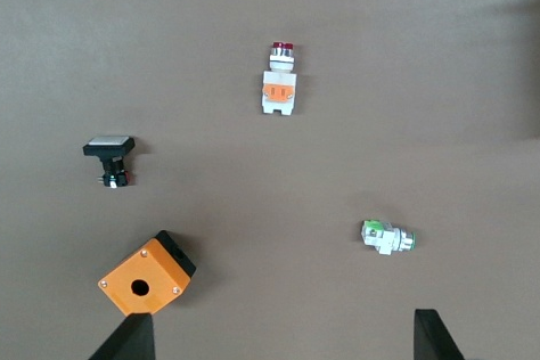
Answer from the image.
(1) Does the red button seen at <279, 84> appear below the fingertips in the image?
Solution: no
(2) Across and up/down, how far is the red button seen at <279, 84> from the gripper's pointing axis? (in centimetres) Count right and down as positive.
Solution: (-3.1, -11.2)
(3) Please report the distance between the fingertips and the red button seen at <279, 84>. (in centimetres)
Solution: 37.9
